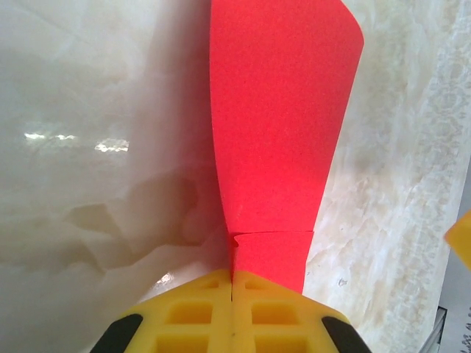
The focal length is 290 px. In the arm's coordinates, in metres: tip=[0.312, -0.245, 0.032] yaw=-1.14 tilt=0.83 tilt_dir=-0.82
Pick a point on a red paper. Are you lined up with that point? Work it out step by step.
Red paper: at (285, 55)
Spot straight below the gripper: (197, 264)
Gap right in the picture: about 0.040 m
Gap up in the picture: about 0.076 m
Picture right, in the arm's axes = (cos(yaw), sin(yaw)) = (cos(-1.14), sin(-1.14)) = (0.418, -0.909)
Picture up, in the arm's axes = (-sin(yaw), cos(yaw)) = (0.909, 0.418)
Move = gap right * picture right + gap up * picture up = 0.040 * (0.418, -0.909) + 0.076 * (0.909, 0.418) = (0.086, -0.005) m
Goal = tip + move = (0.312, -0.245) + (0.086, -0.005) = (0.398, -0.250) m
Distance to move = sqrt(0.086^2 + (-0.005)^2) = 0.086 m
Lined up (within 0.02 m)? 0.086 >= 0.02, so no
